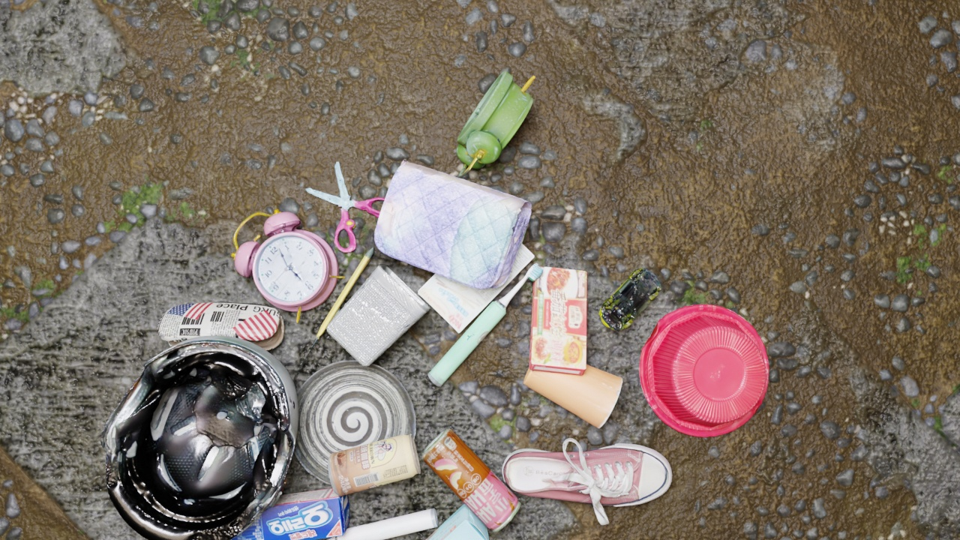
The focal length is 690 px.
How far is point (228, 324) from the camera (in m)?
0.906
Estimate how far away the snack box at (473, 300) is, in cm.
98.6
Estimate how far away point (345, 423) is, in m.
0.963
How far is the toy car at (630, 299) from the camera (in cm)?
99.2
